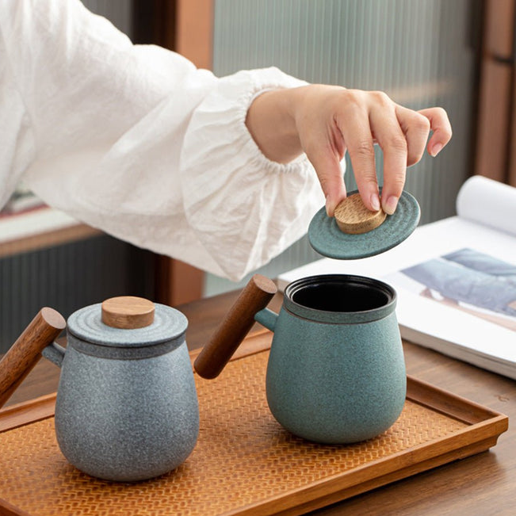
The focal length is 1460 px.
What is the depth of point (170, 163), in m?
1.39
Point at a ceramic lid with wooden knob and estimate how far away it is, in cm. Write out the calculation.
Location: (128, 322)
Opposite edges: (67, 322), (186, 322)
Apparent size = 186 - 67 = 119 px
True size ≈ 7.6 cm
Depth = focal length * true size / apparent size = 1460 * 7.6 / 119 = 93.2 cm
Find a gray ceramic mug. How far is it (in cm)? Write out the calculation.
Location: (112, 387)
Opposite edges: (24, 331), (196, 441)
Apparent size = sqrt((196 - 24)^2 + (441 - 331)^2) = 204 px
True size ≈ 13.0 cm
Depth = focal length * true size / apparent size = 1460 * 13.0 / 204 = 93.0 cm
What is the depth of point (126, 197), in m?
1.43
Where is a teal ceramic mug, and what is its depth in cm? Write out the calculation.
Location: (323, 354)
Opposite edges: (233, 307), (404, 400)
Apparent size = sqrt((404 - 233)^2 + (400 - 307)^2) = 195 px
True size ≈ 13.2 cm
Depth = focal length * true size / apparent size = 1460 * 13.2 / 195 = 98.8 cm
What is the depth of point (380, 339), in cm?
98.5
